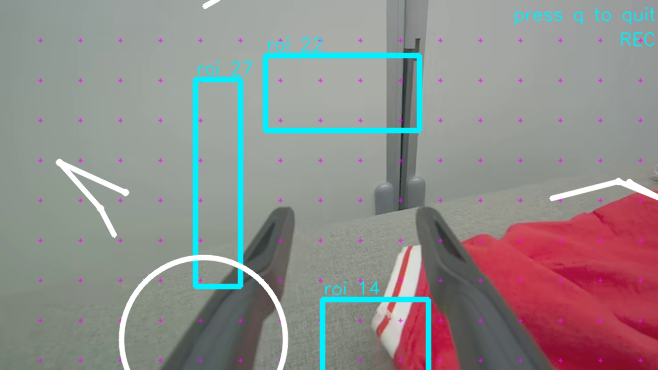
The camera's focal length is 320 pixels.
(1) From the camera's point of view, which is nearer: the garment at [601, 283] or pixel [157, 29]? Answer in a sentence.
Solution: Between the garment at [601, 283] and pixel [157, 29], the one more in the foreground is the garment at [601, 283].
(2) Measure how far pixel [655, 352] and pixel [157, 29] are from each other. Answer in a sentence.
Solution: The Euclidean distance from pixel [655, 352] to pixel [157, 29] measures 0.593 m.
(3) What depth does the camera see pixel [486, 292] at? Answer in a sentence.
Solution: From where the picture was taken, pixel [486, 292] is about 0.068 m away.
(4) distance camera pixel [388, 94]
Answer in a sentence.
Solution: The distance from the camera to pixel [388, 94] is 0.561 m.
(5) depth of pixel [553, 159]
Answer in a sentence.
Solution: Relative to the camera, pixel [553, 159] sits at a depth of 0.695 m.
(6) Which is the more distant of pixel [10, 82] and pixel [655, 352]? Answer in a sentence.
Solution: Between pixel [10, 82] and pixel [655, 352], the more distant from the lens is pixel [10, 82].
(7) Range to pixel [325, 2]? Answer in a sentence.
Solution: The estimated depth of pixel [325, 2] from the camera is 0.477 m.
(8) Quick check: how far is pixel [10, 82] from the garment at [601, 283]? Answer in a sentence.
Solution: The distance separating pixel [10, 82] and the garment at [601, 283] is roughly 0.701 m.
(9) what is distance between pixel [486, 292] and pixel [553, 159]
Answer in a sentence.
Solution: The distance separating pixel [486, 292] and pixel [553, 159] is roughly 0.796 m.
